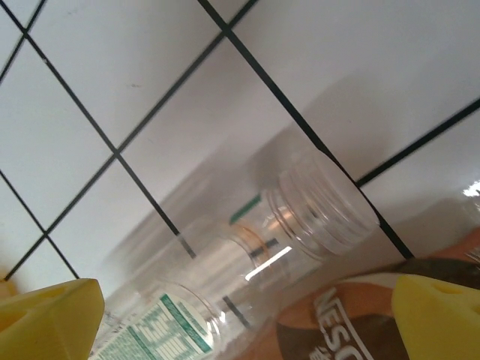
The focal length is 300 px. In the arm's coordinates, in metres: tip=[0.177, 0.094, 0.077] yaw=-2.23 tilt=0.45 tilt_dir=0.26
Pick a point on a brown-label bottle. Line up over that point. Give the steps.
Brown-label bottle: at (352, 323)
Spot straight below the gripper: (291, 223)
Gap right in the picture ≈ 0.032 m
Gap up in the picture ≈ -0.020 m
Picture right, in the arm's axes = (cos(yaw), sin(yaw)) = (cos(-2.23), sin(-2.23)) = (-0.612, -0.790)
Picture up, in the arm's axes = (-sin(yaw), cos(yaw)) = (0.790, -0.612)
Move = gap right * picture right + gap up * picture up = 0.032 * (-0.612, -0.790) + (-0.020) * (0.790, -0.612) = (-0.035, -0.013) m
New position = tip + move = (0.177, 0.094) + (-0.035, -0.013) = (0.142, 0.081) m
Length of the move = sqrt((-0.035)^2 + (-0.013)^2) = 0.037 m
Already lined up (within 0.02 m)? 0.037 >= 0.02, so no
